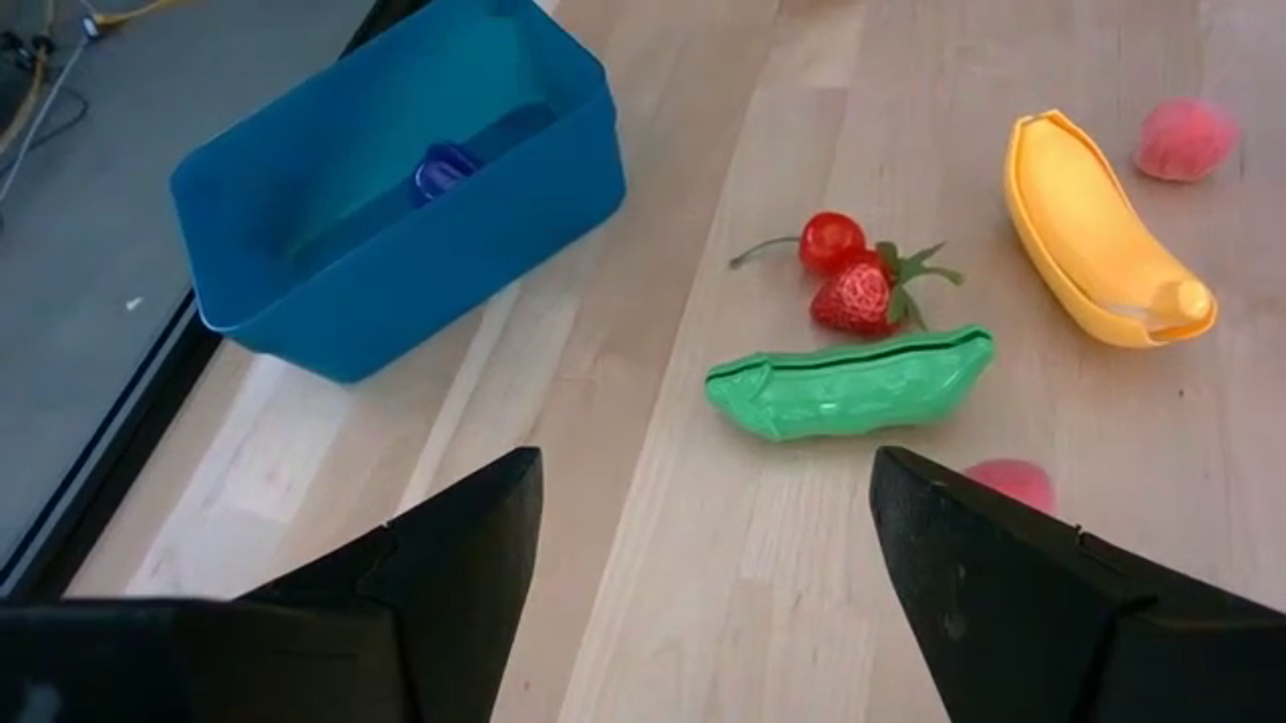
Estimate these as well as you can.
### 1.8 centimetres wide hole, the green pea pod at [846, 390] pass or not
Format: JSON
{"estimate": false}

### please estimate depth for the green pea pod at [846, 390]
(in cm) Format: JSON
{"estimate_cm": 21}

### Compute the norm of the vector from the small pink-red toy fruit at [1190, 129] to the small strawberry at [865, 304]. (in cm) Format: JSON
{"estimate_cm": 13}

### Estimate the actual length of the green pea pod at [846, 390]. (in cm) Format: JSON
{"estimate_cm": 8}

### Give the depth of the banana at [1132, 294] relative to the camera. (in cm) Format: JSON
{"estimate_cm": 20}

